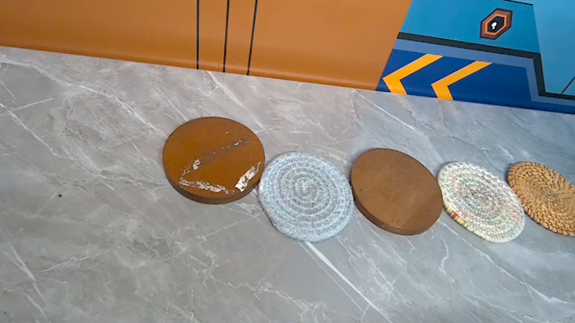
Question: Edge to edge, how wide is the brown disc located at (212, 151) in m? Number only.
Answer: 0.106

